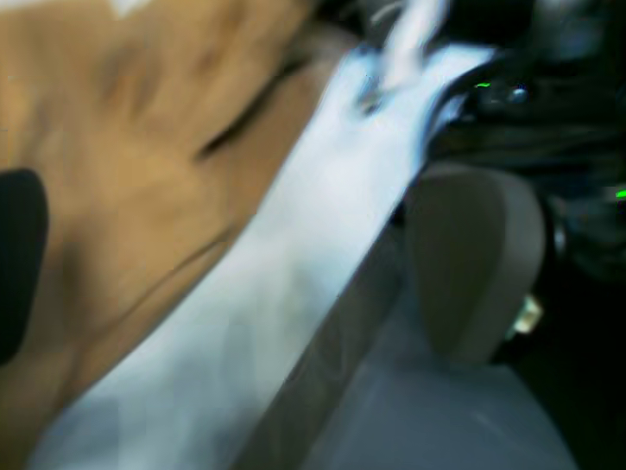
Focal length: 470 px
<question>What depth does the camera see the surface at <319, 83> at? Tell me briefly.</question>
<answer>The depth is 320 mm.</answer>
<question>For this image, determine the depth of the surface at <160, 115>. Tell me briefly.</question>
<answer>About 223 mm.</answer>
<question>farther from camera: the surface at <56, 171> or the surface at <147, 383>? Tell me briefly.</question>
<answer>My answer is the surface at <147, 383>.</answer>
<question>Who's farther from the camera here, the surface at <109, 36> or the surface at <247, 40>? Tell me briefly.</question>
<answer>I'd go with the surface at <247, 40>.</answer>
